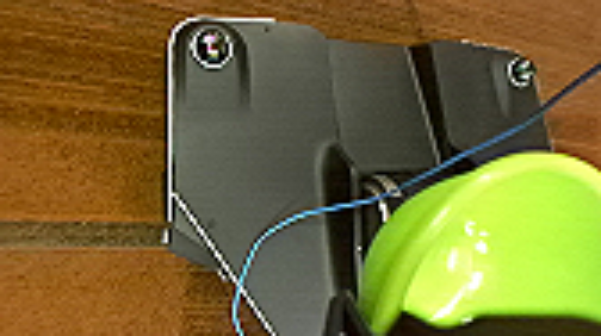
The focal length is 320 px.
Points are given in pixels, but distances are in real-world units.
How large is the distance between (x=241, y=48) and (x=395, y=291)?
0.412 meters

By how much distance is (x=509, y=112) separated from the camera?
0.570 metres

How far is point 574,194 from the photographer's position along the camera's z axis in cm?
13.0

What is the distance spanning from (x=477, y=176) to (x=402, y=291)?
4.9 cm

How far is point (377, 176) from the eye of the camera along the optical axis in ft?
1.299

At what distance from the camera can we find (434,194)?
0.444ft

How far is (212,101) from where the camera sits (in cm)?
42.5

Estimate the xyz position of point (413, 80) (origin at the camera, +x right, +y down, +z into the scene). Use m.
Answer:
(0.198, -0.154, 0.569)

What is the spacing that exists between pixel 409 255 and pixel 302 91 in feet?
1.231

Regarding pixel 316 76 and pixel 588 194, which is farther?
pixel 316 76

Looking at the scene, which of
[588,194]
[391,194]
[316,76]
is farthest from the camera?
[316,76]

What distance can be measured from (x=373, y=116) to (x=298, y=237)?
0.241m

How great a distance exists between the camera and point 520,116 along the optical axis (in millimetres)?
576

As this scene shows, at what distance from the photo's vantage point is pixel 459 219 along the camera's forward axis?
0.149 metres

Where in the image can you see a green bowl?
[484, 241]

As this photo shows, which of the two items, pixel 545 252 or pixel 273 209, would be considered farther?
pixel 273 209

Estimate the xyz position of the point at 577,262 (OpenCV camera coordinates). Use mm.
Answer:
(119, 41, 139)

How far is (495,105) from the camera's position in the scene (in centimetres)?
56.4
